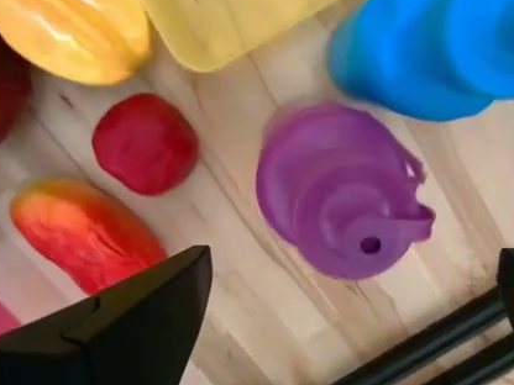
Horizontal side of the fingertips where the blue bottle at column 454, row 38 appears: right
direction to move the blue bottle at column 454, row 38 to reach the purple bottle at column 342, row 206, left or right: left
the on-screen vertical direction for getting the blue bottle at column 454, row 38 to the purple bottle at column 342, row 206 is down
